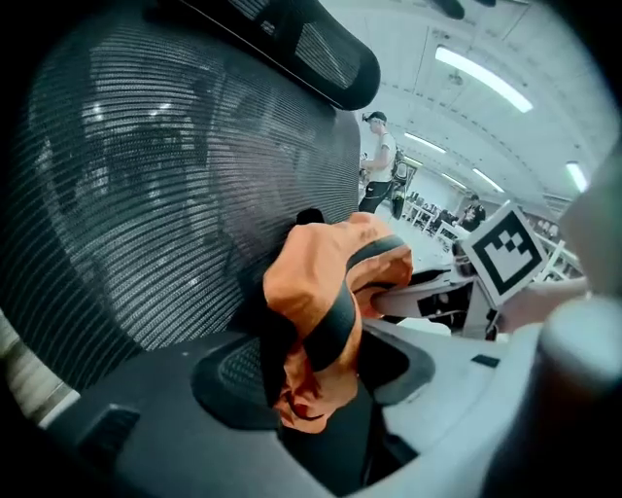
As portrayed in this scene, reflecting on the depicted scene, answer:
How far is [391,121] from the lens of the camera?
10.682ft

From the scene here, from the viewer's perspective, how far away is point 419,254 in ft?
8.675

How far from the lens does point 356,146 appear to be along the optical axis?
0.307 meters

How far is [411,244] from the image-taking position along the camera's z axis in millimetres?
3005

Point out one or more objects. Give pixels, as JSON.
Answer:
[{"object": "mesh backrest", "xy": [174, 194]}]

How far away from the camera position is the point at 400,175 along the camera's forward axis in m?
1.355

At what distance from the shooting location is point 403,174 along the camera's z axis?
52.89 inches

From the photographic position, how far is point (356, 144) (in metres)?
0.306
